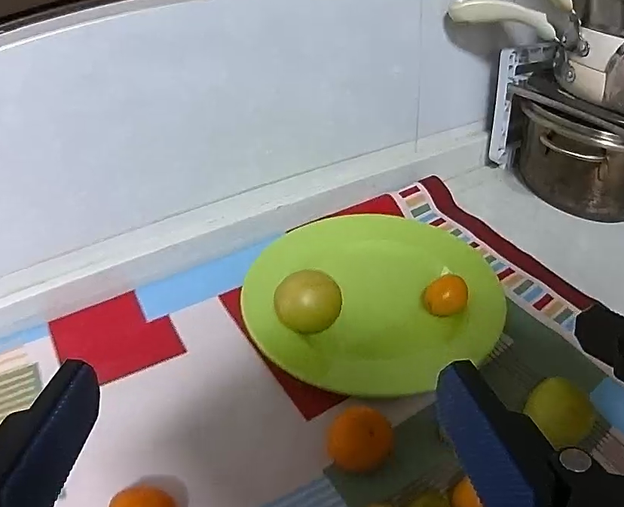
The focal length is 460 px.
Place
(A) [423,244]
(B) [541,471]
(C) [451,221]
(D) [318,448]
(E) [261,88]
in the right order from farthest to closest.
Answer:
1. (C) [451,221]
2. (A) [423,244]
3. (E) [261,88]
4. (D) [318,448]
5. (B) [541,471]

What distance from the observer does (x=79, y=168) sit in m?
0.334

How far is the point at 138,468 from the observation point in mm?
267

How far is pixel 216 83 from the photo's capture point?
36.5 centimetres

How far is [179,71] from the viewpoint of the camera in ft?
1.122

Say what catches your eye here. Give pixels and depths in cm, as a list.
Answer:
- small orange [445, 294]: 35.8 cm
- green plate [379, 368]: 32.8 cm
- large green fruit [560, 409]: 24.8 cm

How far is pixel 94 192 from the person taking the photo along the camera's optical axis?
352 millimetres

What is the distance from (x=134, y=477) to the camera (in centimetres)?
26.1

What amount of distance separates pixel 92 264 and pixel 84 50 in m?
0.185

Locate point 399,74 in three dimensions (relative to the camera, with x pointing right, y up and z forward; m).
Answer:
(0.098, 0.192, 0.470)

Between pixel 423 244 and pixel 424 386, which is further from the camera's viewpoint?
pixel 423 244

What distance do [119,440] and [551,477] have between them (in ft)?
0.958

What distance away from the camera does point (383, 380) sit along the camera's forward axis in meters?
0.313

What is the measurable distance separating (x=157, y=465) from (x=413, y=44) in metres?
0.464

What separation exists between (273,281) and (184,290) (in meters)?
0.081

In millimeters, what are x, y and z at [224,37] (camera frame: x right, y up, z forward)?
(-69, 178, 347)

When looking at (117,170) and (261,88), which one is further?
(261,88)

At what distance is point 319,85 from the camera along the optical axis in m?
0.423
